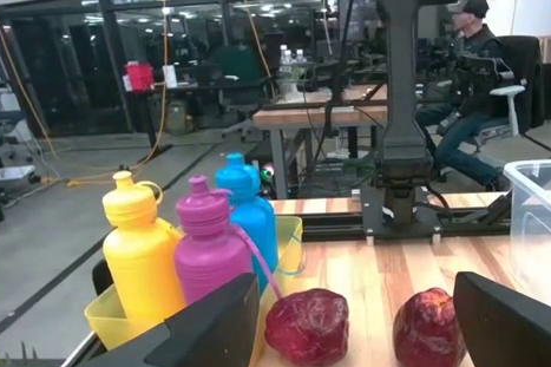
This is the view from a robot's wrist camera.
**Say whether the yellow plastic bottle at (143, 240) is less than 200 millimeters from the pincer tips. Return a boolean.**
false

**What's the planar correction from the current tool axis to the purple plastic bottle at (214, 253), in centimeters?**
To center the purple plastic bottle at (214, 253) on the tool axis, the gripper moves 11.5 centimeters to the left and 9.6 centimeters down.

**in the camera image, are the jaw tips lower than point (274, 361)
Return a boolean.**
False.

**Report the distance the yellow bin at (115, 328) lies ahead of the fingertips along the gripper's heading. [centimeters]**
The yellow bin at (115, 328) lies ahead of the gripper tips, along the gripper axis, by 23.1 centimeters.

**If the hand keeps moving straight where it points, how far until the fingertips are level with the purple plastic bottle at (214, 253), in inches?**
The forward distance from the fingertips along the gripper's pointing direction to the purple plastic bottle at (214, 253) is 8.7 inches.

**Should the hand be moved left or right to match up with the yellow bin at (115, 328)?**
To line up with the yellow bin at (115, 328), the gripper must shift left.

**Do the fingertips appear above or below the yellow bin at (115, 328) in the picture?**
In the picture, the fingertips are above the yellow bin at (115, 328).

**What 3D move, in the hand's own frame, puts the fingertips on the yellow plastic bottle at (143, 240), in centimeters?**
The fingertips will meet the yellow plastic bottle at (143, 240) after a gripper-frame move of 19.4 centimeters to the left, 9.6 centimeters down and 24.9 centimeters forward.

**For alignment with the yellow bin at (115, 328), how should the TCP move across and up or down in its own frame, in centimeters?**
Aligning the claw with the yellow bin at (115, 328) in the gripper's frame takes 23.1 centimeters to the left and 18.8 centimeters down.

